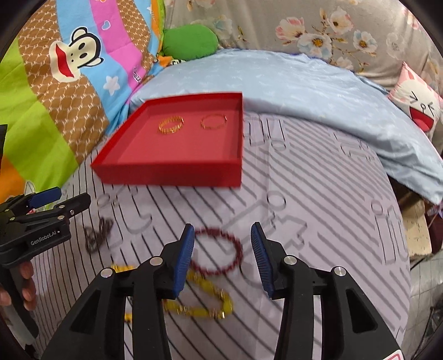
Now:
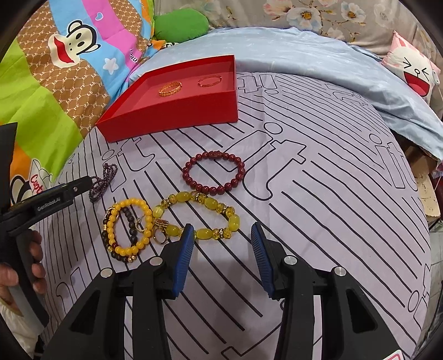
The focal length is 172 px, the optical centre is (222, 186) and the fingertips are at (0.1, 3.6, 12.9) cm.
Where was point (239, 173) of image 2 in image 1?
[237, 257]
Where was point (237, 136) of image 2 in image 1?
[238, 210]
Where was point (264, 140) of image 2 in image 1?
[265, 216]
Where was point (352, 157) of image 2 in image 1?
[350, 236]
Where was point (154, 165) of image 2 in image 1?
[151, 231]
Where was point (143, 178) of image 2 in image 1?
[140, 243]
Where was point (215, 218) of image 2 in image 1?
[211, 298]
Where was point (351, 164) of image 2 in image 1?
[347, 246]
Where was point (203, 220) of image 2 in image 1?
[200, 298]
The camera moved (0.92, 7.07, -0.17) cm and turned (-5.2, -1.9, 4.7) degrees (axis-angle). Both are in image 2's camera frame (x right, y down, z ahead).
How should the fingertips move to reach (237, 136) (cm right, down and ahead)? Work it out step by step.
Match in image 1: (238, 210)
Lens distortion: small
Without the rotation = (238, 210) rotated by (5.2, 1.9, -4.7) degrees = (245, 193)
Disparity in y = 193 - 136 = 57 px
Pixels from centre = 193 - 186 = 7 px
Depth = (focal length * move down - pixels from centre * move ahead) / disparity = (172 * 7.07 - 7 * (-0.17)) / 57 = (1216.04 - (-1.19)) / 57 = 1217.23 / 57 = 21.4 cm
Right of the camera ~ 2.0 cm
Down from the camera ~ -6.4 cm
Offset = (right, down, depth) - fingertips = (2.0, -6.4, 21.4) - (0.1, 3.6, 12.9) = (1.9, -10.0, 8.5) cm
Would the fingertips close on that exact spot? no
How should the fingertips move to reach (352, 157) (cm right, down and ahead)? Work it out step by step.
Match in image 1: (350, 236)
Lens distortion: too large to triangulate
Depth by eye ~ 17.0 cm
Right of the camera ~ 16.6 cm
Down from the camera ~ -3.7 cm
Offset = (right, down, depth) - fingertips = (16.6, -3.7, 17.0) - (0.1, 3.6, 12.9) = (16.5, -7.3, 4.1) cm
Would the fingertips close on that exact spot? no
